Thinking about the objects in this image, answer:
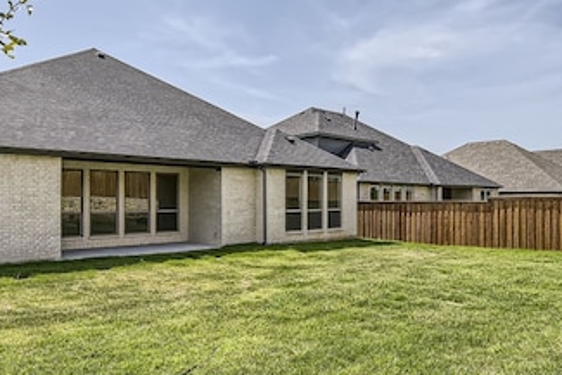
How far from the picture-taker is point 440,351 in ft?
15.1

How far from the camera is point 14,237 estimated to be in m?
11.6

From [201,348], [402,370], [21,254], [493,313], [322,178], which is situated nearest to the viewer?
[402,370]

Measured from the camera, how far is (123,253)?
42.7ft

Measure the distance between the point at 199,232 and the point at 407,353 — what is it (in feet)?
38.7

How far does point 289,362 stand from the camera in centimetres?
443

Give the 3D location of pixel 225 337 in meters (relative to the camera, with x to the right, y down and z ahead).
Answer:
(-0.58, 1.64, 5.29)

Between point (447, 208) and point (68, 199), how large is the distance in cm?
1172

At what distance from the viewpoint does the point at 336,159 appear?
59.5 feet

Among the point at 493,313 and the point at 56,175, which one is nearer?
the point at 493,313

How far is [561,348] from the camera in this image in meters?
4.55

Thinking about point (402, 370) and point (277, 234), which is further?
point (277, 234)

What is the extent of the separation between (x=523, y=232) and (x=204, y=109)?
456 inches

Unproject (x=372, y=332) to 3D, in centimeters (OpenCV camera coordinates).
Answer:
(104, 164, 533)

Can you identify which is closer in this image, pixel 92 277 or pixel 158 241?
pixel 92 277

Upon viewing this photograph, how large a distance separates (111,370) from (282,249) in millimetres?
9857

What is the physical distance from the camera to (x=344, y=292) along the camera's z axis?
7608 millimetres

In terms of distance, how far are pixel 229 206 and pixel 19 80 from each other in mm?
6875

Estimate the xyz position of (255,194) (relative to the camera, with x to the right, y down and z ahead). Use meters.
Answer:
(-0.77, 0.24, 15.81)

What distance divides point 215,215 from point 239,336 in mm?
9876

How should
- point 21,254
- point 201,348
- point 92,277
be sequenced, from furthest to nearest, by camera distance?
point 21,254 > point 92,277 > point 201,348

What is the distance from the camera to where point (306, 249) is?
1415cm

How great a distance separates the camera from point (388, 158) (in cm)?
2652
